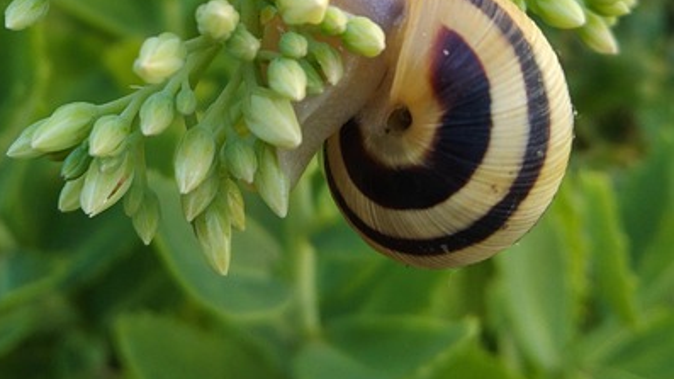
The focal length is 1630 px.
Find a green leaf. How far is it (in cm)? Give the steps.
Position in the image: (544, 288)
Endpoints: (535, 364), (561, 194)
Size in the image = √((561 - 535)² + (364 - 194)²) = 172 px
Physical size ≈ 1.9 cm
Depth = focal length · physical size / size in the image = 1630 · 1.9 / 172 = 18.0 cm
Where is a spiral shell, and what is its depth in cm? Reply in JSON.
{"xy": [454, 130], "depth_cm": 11.3}
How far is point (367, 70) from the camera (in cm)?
12.0
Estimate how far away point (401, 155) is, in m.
0.115
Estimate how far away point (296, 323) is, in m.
0.168
